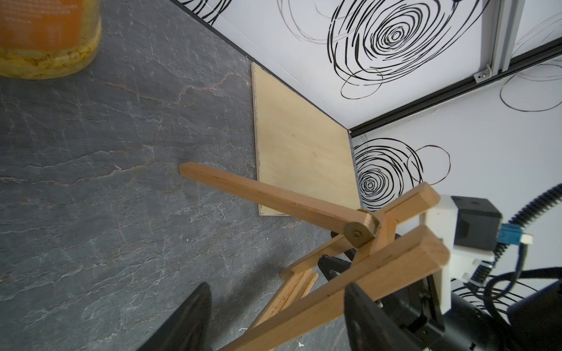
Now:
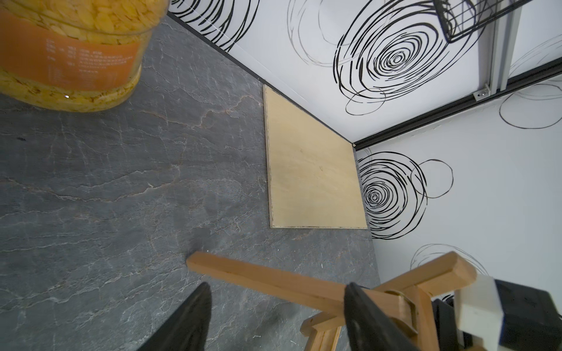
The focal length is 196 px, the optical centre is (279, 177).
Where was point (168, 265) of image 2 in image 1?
[141, 256]
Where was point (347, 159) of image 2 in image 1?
[342, 146]
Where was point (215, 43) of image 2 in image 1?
[197, 14]
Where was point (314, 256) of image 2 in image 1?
[307, 244]
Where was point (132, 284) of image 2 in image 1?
[96, 277]
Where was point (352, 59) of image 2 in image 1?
[348, 35]
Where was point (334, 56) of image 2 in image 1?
[328, 31]
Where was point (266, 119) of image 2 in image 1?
[255, 100]
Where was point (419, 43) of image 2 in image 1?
[420, 17]
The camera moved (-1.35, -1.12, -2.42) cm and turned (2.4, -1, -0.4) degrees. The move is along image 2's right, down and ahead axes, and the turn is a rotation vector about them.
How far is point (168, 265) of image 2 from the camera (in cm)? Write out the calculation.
Same point in image 1: (141, 256)
Lens distortion: small, but non-square pixels can throw off triangulation
Depth ≈ 23.1 cm
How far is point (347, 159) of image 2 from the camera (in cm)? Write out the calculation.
Same point in image 1: (342, 146)
Lens distortion: small
Corrected for the turn = (342, 146) rotated by (-2.4, 1, 0.4) degrees = (346, 155)
Shift in y = 155 - 159 = -4 px, too small to triangulate
Depth ≈ 69.1 cm
